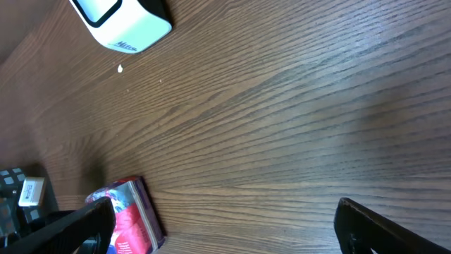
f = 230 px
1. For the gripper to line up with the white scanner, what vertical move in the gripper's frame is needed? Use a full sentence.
Viewed through the wrist-mounted camera, the white scanner is displaced vertically from the gripper's boresight by 0.069 m up.
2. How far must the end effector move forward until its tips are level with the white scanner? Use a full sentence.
Along where the gripper points, the separation between its tips and the white scanner is 0.212 m.
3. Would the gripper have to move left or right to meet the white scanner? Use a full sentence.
Relative to the gripper, the white scanner is on the left.
